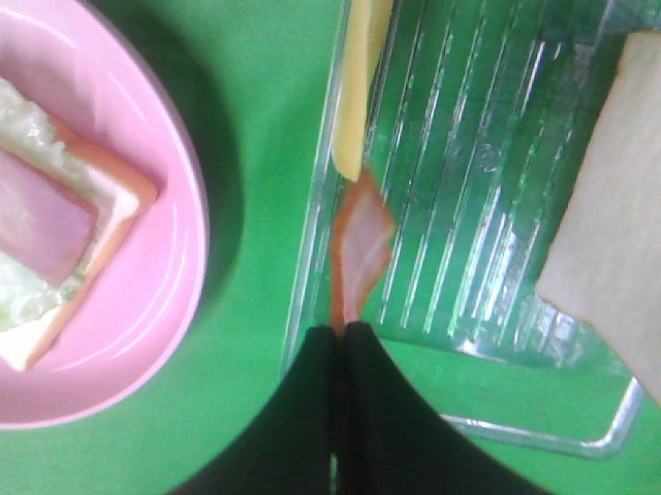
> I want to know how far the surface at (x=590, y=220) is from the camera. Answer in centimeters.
around 19.4 centimeters
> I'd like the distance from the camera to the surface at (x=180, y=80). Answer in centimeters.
around 21.3 centimeters
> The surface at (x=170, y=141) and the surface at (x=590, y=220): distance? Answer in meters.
around 0.164 meters
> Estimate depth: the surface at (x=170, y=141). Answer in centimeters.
around 20.6 centimeters
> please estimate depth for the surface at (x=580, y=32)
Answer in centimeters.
around 19.8 centimeters
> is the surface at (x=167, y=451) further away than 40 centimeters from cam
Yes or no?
no
